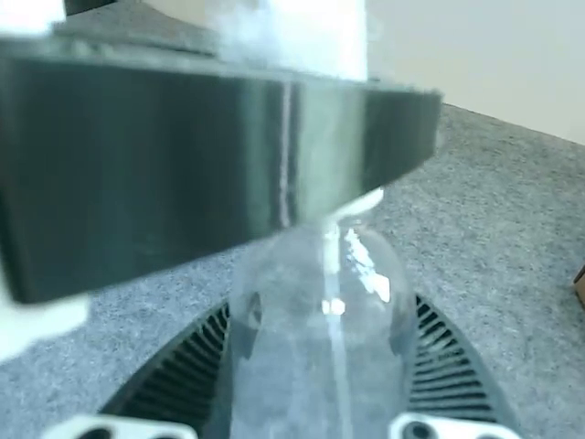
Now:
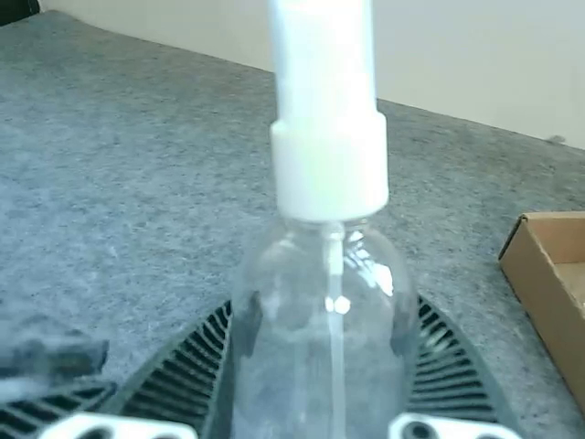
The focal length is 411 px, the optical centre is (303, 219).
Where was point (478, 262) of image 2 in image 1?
[551, 283]
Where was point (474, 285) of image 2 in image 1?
[546, 308]
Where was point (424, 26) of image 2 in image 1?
[506, 32]
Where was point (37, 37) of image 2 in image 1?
[115, 24]
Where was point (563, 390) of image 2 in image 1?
out of view
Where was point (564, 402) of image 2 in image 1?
out of view
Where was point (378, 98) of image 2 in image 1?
[448, 103]
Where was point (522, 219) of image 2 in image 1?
out of view
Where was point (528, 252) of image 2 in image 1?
out of view
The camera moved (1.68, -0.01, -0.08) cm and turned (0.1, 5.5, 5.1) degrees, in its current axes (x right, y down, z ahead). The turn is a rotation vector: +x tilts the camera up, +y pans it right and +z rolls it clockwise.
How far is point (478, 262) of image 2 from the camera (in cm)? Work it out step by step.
In image 1: (551, 283)
Lens distortion: small
Corrected for the turn = (551, 283) rotated by (-0.1, -5.5, -5.1) degrees = (504, 261)
Shift in x = 504 - 478 = 26 px
Pixels from centre = 504 - 303 = 201 px
Depth = (focal length * move right - pixels from centre * move ahead) / shift = (411 * 1.68 - 201 * (-0.08)) / 26 = (690.48 - (-16.08)) / 26 = 706.56 / 26 = 27.2 cm
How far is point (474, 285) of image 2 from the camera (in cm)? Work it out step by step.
In image 1: (546, 308)
Lens distortion: small
Corrected for the turn = (546, 308) rotated by (-0.1, -5.5, -5.1) degrees = (502, 285)
Shift in x = 502 - 474 = 28 px
Pixels from centre = 502 - 303 = 199 px
Depth = (focal length * move right - pixels from centre * move ahead) / shift = (411 * 1.68 - 199 * (-0.08)) / 28 = (690.48 - (-15.92)) / 28 = 706.4 / 28 = 25.2 cm
